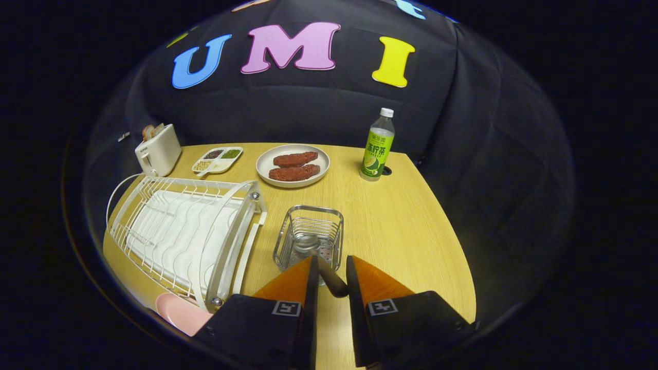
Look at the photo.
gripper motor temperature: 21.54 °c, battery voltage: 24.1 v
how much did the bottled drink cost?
i can't tell the price from a photo.
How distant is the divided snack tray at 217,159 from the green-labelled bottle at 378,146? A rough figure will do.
18 inches
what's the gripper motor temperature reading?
21.54 °c
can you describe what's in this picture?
a gripper reaches over a light wooden table with a white wire rack, a metal basket, a plate of reddish-brown food, a divided dish and a bottle, in front of a dark backdrop with colorful letters.
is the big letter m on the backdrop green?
no, it's pinkish purple
